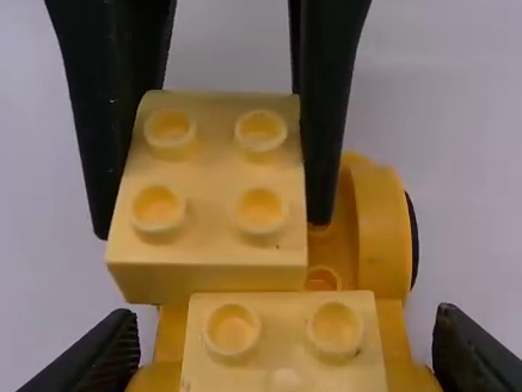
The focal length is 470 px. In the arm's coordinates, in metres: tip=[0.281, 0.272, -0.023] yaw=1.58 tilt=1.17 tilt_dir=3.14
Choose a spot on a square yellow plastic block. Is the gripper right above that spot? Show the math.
Square yellow plastic block: pixel (209, 218)
Spot straight below the gripper: (284, 335)
Gap right in the picture ≈ -0.012 m
Gap up in the picture ≈ 0.008 m
Picture right, in the arm's axes = (cos(yaw), sin(yaw)) = (cos(1.58), sin(1.58)) = (-0.009, 1.000)
Picture up, in the arm's axes = (-sin(yaw), cos(yaw)) = (-1.000, -0.009)
Move = gap right * picture right + gap up * picture up = -0.012 * (-0.009, 1.000) + 0.008 * (-1.000, -0.009) = (-0.008, -0.012) m
Goal = tip + move = (0.281, 0.272) + (-0.008, -0.012) = (0.273, 0.260) m
Distance to move = sqrt((-0.008)^2 + (-0.012)^2) = 0.014 m
Lined up (within 0.02 m)? 0.014 < 0.02, so yes
